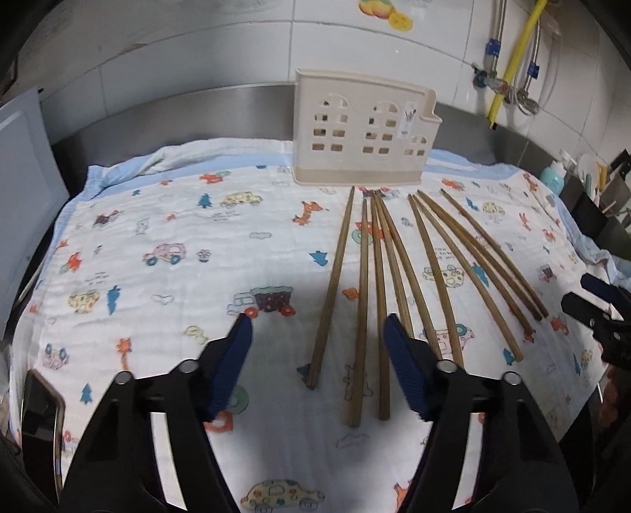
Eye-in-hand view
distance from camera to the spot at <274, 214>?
0.257 meters

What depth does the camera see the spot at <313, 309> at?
0.187 meters

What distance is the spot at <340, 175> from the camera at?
0.298 meters

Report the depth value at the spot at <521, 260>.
0.248 meters

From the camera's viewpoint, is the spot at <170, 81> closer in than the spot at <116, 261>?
No

